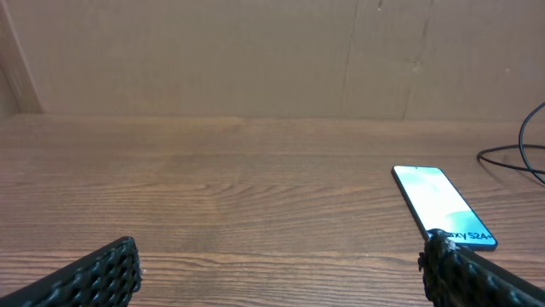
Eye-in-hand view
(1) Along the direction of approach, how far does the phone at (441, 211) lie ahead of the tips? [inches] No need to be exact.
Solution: Something like 8 in.
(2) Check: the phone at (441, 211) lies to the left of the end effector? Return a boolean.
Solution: False
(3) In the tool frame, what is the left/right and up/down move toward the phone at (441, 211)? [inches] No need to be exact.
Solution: Move the gripper 8 in right and 6 in down.
